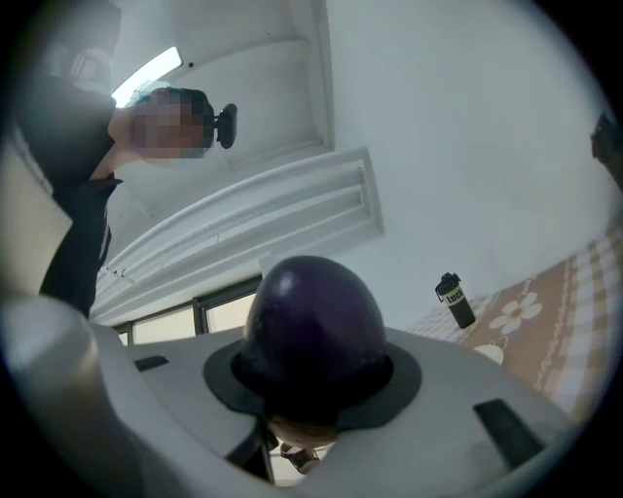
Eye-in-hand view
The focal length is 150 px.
Q1. Estimate the distance between the camera and the surface at (201, 171). Give it in cm. No need to be exact. Leave out the unit.
A1. 156

Q2. What is the depth value of the surface at (314, 231), in cm? No need to be exact. Leave out the unit.
A2. 129

Q3. Note to self: check how much farther the surface at (349, 173) is from the camera than the surface at (394, 152). Give it in cm. No need to be exact. Leave out the unit.
A3. 39

Q4. What is the depth value of the surface at (266, 114), in cm? No need to be exact. Leave out the unit.
A4. 137

Q5. In this picture, how far from the camera is the surface at (355, 154), in cm? No need to be exact. Leave out the unit.
A5. 92

Q6. Estimate depth: the surface at (306, 179). Give it in cm. No need to be exact. Leave out the unit.
A6. 106

Q7. Work out how far the surface at (355, 154) is from the surface at (266, 114). Give it in cm. No need to be exact. Leave out the unit.
A7. 135

